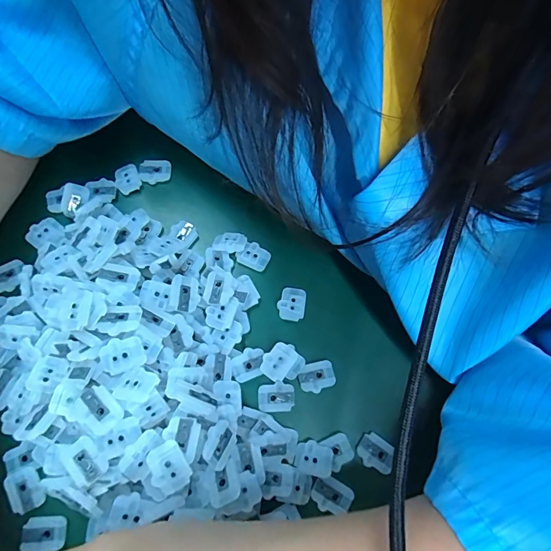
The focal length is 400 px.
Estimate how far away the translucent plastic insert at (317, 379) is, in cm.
24.2
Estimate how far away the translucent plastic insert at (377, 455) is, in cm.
22.8
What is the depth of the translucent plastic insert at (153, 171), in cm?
28.4
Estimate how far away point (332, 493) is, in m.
0.22
